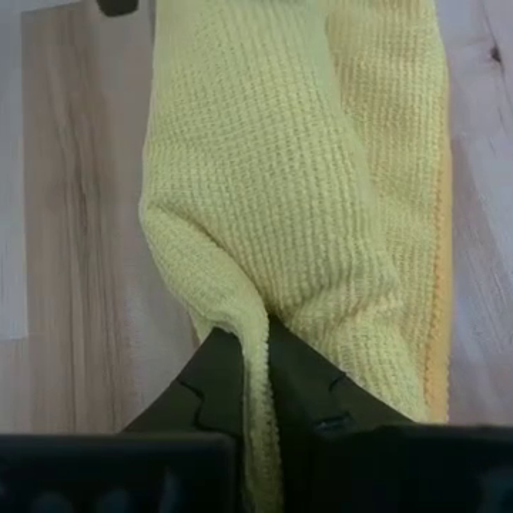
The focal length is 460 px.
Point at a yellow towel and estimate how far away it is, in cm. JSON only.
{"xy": [298, 191], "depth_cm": 10.0}
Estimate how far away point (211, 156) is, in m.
0.109
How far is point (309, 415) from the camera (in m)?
0.063
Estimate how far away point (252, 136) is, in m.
0.105
